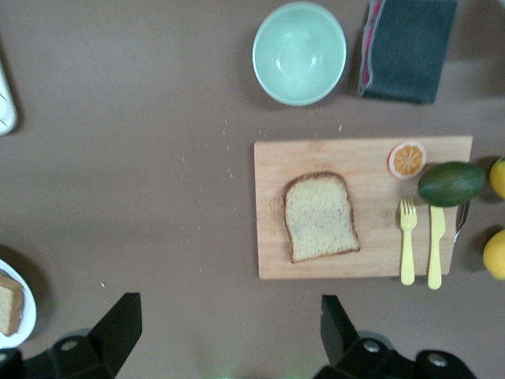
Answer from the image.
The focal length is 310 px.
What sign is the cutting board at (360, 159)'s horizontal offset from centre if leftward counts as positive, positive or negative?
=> Negative
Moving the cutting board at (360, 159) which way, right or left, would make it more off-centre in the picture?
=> Right
